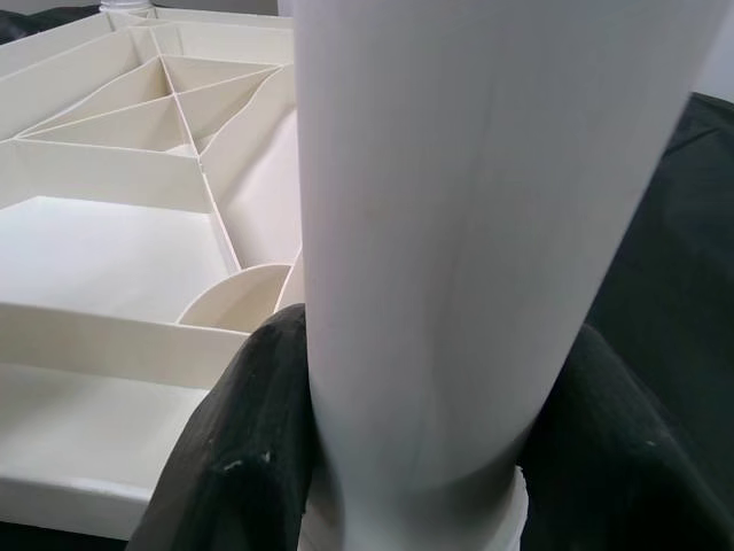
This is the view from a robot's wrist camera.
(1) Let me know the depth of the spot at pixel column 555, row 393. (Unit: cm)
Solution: 6.3 cm
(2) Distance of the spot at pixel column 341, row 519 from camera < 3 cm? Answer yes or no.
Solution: no
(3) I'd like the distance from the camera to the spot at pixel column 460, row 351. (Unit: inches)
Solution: 2.0 in
